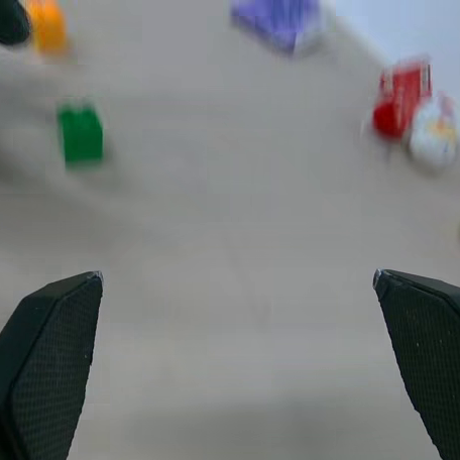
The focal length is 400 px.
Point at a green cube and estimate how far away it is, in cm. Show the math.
Position in the image: (80, 125)
Opposite edges: (78, 108), (84, 164)
Apparent size = sqrt((84 - 78)^2 + (164 - 108)^2) = 56 px
Physical size: about 4.4 cm
Distance from the camera = focal length * physical size / apparent size = 400 * 4.4 / 56 = 31.4 cm
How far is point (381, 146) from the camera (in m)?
0.449
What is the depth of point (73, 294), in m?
0.080
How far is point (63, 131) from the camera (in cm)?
30.2
